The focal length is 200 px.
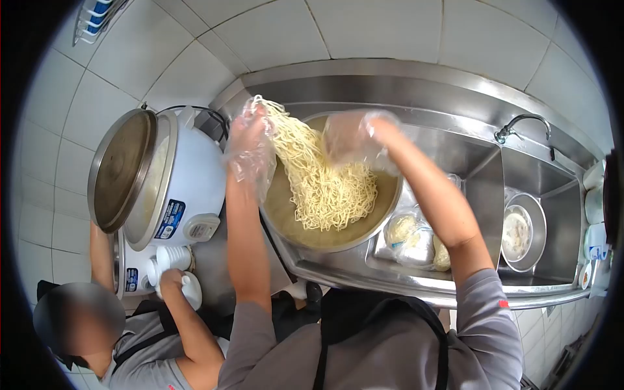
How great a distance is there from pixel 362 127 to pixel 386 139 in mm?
32

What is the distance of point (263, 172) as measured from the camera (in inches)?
9.87

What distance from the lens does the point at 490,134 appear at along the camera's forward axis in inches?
16.81

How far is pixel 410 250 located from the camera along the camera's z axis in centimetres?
76.0

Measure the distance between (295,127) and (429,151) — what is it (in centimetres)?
77.9

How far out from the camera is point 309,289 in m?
1.285

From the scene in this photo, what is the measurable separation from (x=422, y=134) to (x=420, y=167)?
0.746 metres

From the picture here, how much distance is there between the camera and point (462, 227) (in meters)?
0.210

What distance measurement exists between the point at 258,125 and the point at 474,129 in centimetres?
63.0

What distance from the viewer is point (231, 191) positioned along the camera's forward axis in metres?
0.264

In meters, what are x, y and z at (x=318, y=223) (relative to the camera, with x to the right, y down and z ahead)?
(0.009, 0.063, 0.534)

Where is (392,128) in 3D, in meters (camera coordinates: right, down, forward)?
(0.099, -0.092, 0.233)

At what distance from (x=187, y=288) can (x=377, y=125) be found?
773mm

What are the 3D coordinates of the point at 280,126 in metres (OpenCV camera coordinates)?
(-0.051, -0.105, 0.270)

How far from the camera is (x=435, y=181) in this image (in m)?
0.211

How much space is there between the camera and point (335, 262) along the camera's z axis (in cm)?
61.5

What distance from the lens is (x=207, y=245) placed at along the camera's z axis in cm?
63.3
